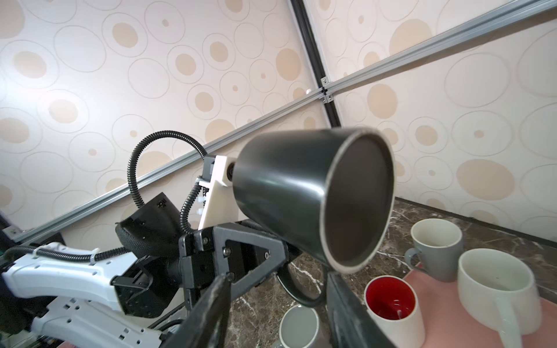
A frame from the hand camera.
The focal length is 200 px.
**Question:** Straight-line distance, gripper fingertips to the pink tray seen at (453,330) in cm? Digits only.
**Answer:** 43.9

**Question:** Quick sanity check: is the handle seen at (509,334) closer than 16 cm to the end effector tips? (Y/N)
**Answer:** N

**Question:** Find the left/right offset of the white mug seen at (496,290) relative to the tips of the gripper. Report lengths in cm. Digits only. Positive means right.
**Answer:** +32.3

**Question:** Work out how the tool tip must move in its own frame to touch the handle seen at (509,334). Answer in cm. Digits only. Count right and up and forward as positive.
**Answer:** +31.9, -21.9, +7.9

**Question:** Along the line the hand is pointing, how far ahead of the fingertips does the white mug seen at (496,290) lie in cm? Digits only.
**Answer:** 11.7

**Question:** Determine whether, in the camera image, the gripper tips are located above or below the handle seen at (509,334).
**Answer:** above

